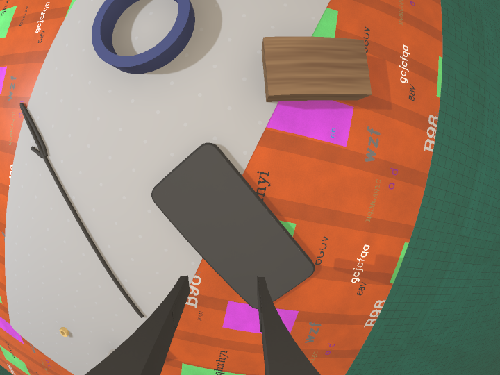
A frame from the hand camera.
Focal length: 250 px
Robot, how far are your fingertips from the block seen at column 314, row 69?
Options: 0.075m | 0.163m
0.163m

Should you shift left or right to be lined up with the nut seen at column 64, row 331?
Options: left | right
left

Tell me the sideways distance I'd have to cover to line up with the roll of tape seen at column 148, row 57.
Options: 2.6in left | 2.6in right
2.6in left

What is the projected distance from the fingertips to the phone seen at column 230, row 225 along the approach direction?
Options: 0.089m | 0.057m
0.089m

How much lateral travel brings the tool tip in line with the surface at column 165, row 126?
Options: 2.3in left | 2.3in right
2.3in left

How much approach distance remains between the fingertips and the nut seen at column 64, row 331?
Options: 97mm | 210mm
97mm

